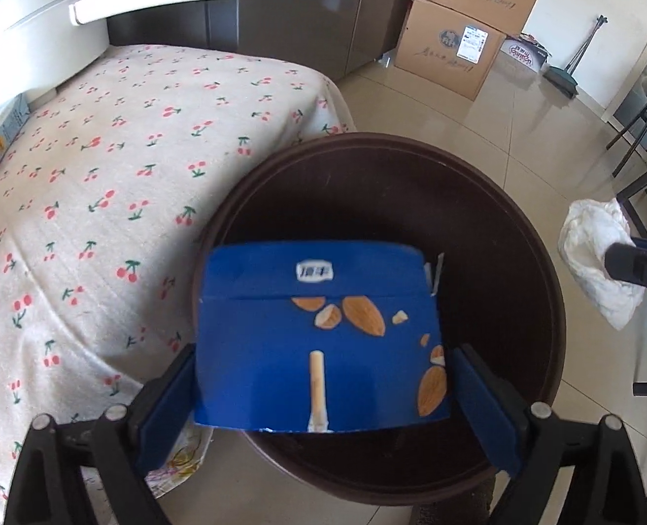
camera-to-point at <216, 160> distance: 15 cm
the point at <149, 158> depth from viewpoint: 15 cm
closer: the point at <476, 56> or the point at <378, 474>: The point at <378, 474>
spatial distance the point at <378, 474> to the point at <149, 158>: 22 cm
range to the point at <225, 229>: 17 cm
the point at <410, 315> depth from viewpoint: 10 cm
